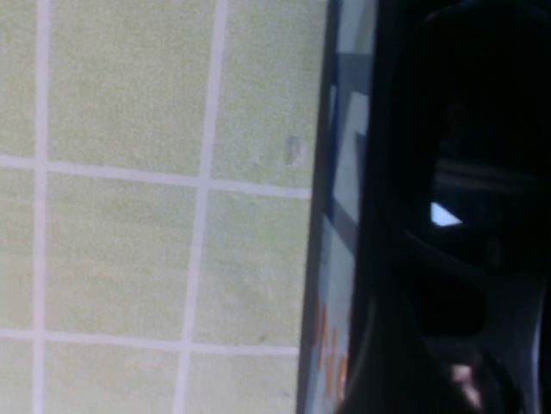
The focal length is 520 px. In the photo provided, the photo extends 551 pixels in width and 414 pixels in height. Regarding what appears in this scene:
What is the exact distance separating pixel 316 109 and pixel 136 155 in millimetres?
49

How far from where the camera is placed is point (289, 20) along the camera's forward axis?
132 mm

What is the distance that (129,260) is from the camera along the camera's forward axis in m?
0.14

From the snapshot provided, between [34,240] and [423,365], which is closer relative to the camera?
[423,365]

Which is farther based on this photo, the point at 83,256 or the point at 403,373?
the point at 83,256

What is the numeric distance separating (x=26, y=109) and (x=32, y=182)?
0.02 metres

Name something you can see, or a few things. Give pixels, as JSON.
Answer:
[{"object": "dark lens", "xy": [448, 208]}]

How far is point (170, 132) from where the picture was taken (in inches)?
5.38

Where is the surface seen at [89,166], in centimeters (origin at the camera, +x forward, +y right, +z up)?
(13.7, -4.8, 1.4)

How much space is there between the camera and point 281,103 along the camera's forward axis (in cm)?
13.7

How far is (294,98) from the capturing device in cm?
13.7

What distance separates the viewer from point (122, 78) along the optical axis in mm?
132

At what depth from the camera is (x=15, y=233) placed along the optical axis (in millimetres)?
140

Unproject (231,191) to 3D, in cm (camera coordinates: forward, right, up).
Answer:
(14.3, -1.2, 0.7)

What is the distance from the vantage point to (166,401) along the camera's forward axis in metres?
0.16

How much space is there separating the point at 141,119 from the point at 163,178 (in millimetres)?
16

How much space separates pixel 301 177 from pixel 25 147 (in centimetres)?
7.2

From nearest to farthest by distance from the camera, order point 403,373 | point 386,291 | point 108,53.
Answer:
point 403,373
point 386,291
point 108,53
